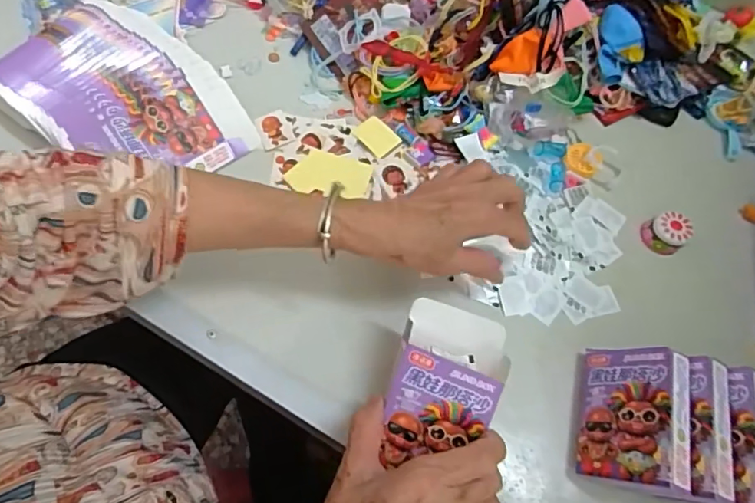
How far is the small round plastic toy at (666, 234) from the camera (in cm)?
44.9
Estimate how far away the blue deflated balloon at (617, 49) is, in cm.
50.5
